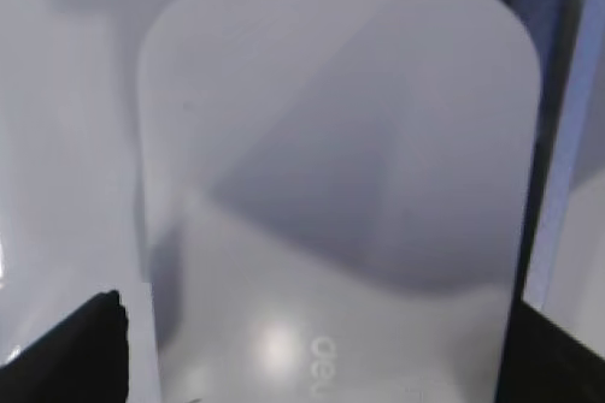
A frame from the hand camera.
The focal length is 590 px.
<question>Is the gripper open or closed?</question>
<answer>Open, with its fingers apart</answer>
<question>So how far away from us is the point at (335, 238) in this picture, in meters?</question>
<answer>0.095 metres</answer>
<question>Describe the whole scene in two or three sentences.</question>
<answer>A pale, glossy object with rounded upper corners fills much of a blurry close-up view, with a shadow across it and small light lettering near the bottom. Dark gripper fingers show at the lower left and lower right. A pale surface lies to the left, and dark and bluish strips run along the right side.</answer>
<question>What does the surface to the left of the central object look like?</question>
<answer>It is a smooth, pale grey or whitish surface with soft shadows and some bright reflections.</answer>
<question>Up or down, in the image from the gripper's camera, to point the fingers at the point at (335, 238)?</question>
<answer>up</answer>
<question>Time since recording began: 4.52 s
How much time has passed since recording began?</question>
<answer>4.52 seconds have passed since recording began.</answer>
